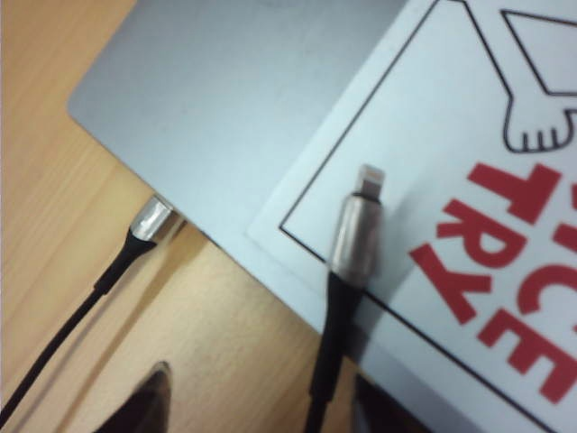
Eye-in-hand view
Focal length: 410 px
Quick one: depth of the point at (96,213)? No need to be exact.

around 186 mm

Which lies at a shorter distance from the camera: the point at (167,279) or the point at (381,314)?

the point at (381,314)

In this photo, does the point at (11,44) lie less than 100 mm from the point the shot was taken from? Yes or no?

no

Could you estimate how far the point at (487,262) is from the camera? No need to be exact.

around 83 mm

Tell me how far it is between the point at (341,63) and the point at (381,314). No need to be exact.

around 73 mm

